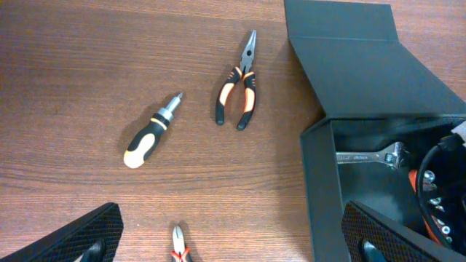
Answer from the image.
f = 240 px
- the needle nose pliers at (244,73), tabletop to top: 0.019 m
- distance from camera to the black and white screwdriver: 0.291 m
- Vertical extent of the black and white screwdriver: 0.031 m
